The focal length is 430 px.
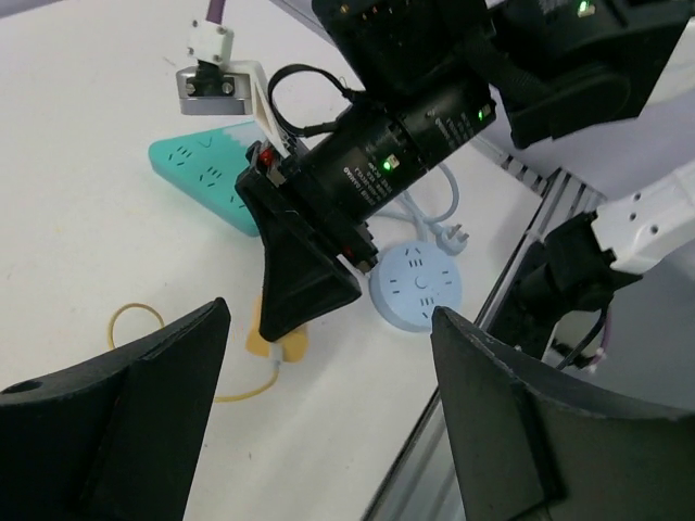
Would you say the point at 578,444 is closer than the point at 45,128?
Yes

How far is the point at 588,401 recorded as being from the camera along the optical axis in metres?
0.070

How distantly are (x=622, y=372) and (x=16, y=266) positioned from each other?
0.691 meters

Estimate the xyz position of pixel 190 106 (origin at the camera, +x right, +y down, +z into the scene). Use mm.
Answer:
(-84, -84, 228)

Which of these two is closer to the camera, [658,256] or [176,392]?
[176,392]

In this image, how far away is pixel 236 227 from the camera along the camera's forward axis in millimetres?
475

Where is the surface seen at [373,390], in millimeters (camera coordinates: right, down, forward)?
(28, 129, 433)

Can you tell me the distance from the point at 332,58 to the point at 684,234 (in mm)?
541

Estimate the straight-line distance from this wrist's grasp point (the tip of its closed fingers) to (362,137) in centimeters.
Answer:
12.7

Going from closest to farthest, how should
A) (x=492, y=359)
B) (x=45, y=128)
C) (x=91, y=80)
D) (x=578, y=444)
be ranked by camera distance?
1. (x=578, y=444)
2. (x=492, y=359)
3. (x=45, y=128)
4. (x=91, y=80)

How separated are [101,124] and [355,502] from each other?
0.494 meters

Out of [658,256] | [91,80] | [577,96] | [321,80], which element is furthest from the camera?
[321,80]

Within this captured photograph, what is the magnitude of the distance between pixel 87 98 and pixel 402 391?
50.1cm

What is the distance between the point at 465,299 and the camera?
1.712 feet

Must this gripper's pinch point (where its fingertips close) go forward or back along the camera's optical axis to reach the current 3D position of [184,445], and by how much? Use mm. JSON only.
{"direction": "back", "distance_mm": 38}

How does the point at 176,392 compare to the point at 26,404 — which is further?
the point at 176,392

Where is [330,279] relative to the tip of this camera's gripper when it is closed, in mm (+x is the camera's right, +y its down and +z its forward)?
(-3, -8, 113)

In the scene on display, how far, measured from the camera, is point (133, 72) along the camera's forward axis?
1.794 ft

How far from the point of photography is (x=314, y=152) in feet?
0.828

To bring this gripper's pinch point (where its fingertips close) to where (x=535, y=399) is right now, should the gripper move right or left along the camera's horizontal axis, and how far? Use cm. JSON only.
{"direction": "right", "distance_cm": 3.8}

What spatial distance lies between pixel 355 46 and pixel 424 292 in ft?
1.042

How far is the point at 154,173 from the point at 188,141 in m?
0.055

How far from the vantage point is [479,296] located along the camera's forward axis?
53.1 centimetres

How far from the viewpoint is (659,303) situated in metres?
0.621

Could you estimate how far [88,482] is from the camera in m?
0.071

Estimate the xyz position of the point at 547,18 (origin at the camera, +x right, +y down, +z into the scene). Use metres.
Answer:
(0.098, -0.119, 0.204)

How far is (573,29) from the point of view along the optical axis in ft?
0.638
